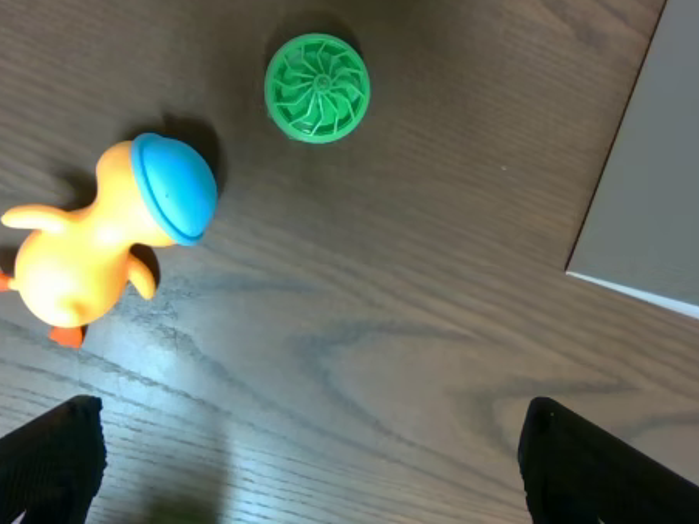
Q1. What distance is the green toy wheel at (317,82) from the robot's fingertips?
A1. Estimated at 18.2 centimetres.

